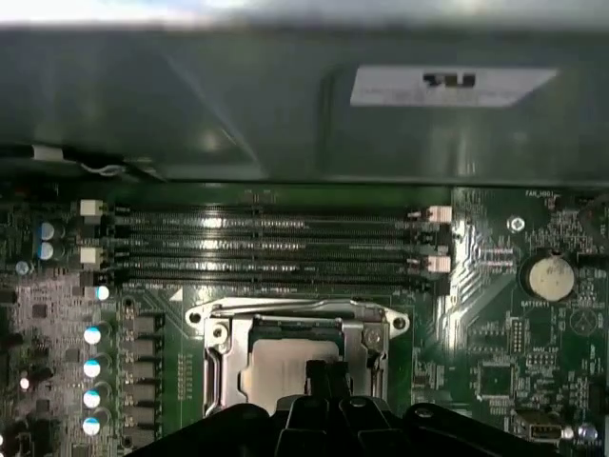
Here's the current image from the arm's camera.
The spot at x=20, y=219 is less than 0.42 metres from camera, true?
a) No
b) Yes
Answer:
b
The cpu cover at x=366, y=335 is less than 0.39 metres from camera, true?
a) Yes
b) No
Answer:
a
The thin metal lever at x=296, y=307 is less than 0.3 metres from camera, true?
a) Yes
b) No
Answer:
a
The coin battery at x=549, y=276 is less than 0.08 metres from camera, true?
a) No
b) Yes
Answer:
a
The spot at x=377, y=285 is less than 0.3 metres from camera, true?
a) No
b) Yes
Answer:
b
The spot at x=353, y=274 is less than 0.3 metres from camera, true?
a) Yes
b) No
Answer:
a
